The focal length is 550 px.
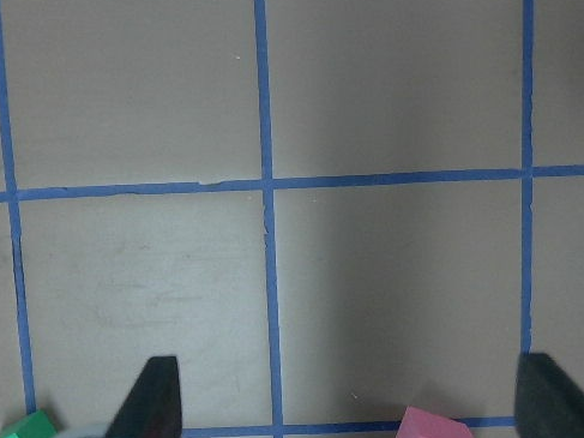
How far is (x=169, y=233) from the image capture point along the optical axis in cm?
51.7

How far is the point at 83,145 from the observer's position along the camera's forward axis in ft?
1.691

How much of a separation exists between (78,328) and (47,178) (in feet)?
0.467

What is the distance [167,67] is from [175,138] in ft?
0.210

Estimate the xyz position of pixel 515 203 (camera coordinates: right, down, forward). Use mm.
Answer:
(206, -14, 509)

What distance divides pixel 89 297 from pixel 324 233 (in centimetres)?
22.7

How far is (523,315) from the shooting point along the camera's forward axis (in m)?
0.511

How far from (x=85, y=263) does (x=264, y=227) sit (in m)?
0.170

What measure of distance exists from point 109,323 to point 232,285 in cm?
12.0

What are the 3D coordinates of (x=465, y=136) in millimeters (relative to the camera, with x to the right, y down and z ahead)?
(160, -76, 509)

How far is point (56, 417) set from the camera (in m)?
0.525

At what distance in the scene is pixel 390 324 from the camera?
1.685 feet

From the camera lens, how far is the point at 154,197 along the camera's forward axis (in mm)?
517

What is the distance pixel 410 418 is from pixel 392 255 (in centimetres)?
14.8

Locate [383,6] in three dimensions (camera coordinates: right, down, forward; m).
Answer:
(0.082, -0.191, 0.502)

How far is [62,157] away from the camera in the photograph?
51.6cm

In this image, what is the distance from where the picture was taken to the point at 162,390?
0.411 ft

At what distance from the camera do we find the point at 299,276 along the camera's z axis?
0.515 metres
